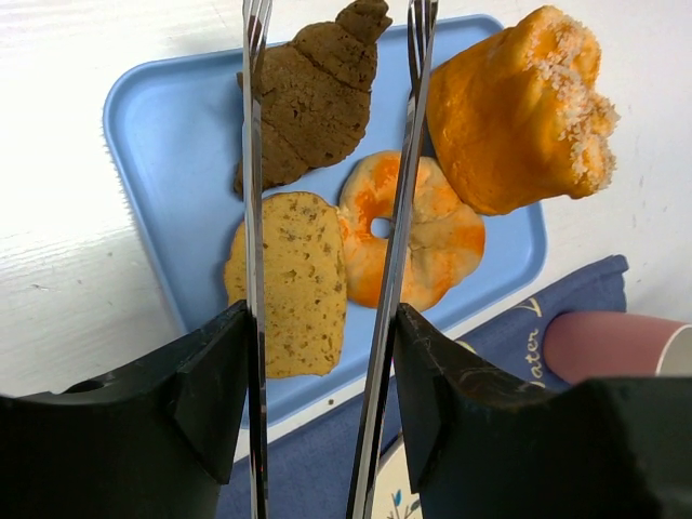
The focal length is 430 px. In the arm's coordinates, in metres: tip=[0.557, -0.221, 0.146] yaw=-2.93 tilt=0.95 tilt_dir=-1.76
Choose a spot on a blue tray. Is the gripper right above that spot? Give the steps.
Blue tray: at (174, 110)
Going straight down, the gripper lands at: (243, 287)
Gap right in the picture ≈ -0.033 m
Gap up in the picture ≈ 0.097 m
Picture right, in the arm's axes = (cos(yaw), sin(yaw)) = (cos(-2.93), sin(-2.93)) = (-0.978, -0.210)
Picture up, in the arm's axes = (-sin(yaw), cos(yaw)) = (0.210, -0.978)
Move = gap right · picture right + gap up · picture up = -0.033 · (-0.978, -0.210) + 0.097 · (0.210, -0.978) = (0.053, -0.088) m
New position = tip + move = (0.557, -0.221) + (0.053, -0.088) = (0.610, -0.309) m
Distance to move = √(0.053² + (-0.088)²) = 0.103 m
Lined up (within 0.02 m)? 0.103 ≥ 0.02, so no
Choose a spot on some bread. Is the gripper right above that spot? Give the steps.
Bread: at (304, 249)
Going straight down, the gripper lands at: (243, 287)
Gap right in the picture ≈ 0.036 m
Gap up in the picture ≈ 0.021 m
Picture right, in the arm's axes = (cos(yaw), sin(yaw)) = (cos(-2.93), sin(-2.93)) = (-0.978, -0.210)
Picture up, in the arm's axes = (-sin(yaw), cos(yaw)) = (0.210, -0.978)
Move = gap right · picture right + gap up · picture up = 0.036 · (-0.978, -0.210) + 0.021 · (0.210, -0.978) = (-0.031, -0.028) m
New position = tip + move = (0.557, -0.221) + (-0.031, -0.028) = (0.526, -0.249) m
Distance to move = √((-0.031)² + (-0.028)²) = 0.042 m
Lined up (within 0.02 m)? 0.042 ≥ 0.02, so no
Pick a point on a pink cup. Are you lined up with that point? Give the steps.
Pink cup: at (587, 345)
Going straight down, the gripper lands at: (243, 287)
Gap right in the picture ≈ 0.292 m
Gap up in the picture ≈ -0.061 m
Picture right, in the arm's axes = (cos(yaw), sin(yaw)) = (cos(-2.93), sin(-2.93)) = (-0.978, -0.210)
Picture up, in the arm's axes = (-sin(yaw), cos(yaw)) = (0.210, -0.978)
Move = gap right · picture right + gap up · picture up = 0.292 · (-0.978, -0.210) + (-0.061) · (0.210, -0.978) = (-0.298, -0.002) m
New position = tip + move = (0.557, -0.221) + (-0.298, -0.002) = (0.259, -0.223) m
Distance to move = √((-0.298)² + (-0.002)²) = 0.298 m
Lined up (within 0.02 m)? 0.298 ≥ 0.02, so no
